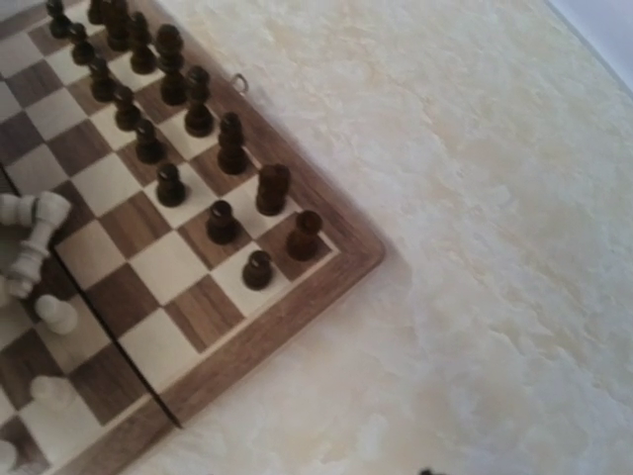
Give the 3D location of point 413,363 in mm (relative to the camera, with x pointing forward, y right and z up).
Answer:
(281, 58, -72)

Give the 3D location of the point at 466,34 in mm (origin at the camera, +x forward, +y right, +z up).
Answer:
(402, 131, 173)

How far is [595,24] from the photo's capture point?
1.443 feet

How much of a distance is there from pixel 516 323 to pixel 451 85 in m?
0.186

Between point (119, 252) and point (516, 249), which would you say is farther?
point (516, 249)

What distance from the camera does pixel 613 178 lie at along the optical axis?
0.366 metres

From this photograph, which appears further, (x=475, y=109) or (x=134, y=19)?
(x=475, y=109)

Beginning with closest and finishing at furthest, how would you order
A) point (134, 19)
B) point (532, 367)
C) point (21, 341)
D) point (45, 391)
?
point (45, 391) < point (21, 341) < point (134, 19) < point (532, 367)

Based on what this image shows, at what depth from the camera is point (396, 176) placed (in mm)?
330

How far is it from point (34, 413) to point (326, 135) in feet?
0.787

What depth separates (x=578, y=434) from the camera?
10.91 inches

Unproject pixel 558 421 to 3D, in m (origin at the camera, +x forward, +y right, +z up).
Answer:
(0.279, 0.150, -0.112)

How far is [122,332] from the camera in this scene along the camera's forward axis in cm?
23.6

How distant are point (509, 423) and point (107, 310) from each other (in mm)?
232

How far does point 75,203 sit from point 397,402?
8.16 inches

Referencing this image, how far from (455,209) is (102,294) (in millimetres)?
223

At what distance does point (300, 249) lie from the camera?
0.258 meters

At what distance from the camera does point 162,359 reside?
23.4 cm

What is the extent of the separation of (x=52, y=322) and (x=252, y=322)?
9.6cm

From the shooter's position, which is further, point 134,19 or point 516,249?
point 516,249

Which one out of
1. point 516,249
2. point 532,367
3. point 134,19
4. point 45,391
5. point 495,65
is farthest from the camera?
point 495,65

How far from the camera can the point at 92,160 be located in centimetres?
27.1

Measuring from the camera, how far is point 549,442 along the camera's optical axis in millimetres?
273
